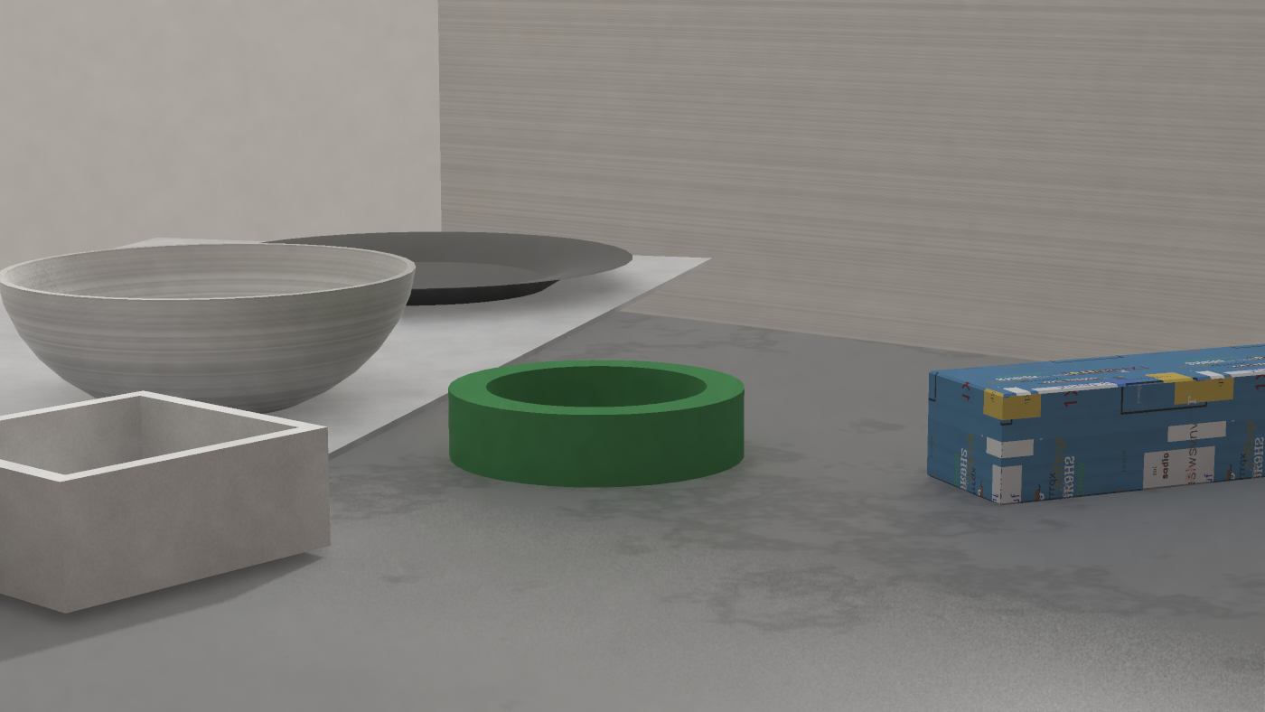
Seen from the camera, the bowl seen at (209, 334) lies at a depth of 0.815 m.
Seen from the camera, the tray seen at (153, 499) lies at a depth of 0.628 m.
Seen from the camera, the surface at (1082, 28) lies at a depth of 1.260 m.
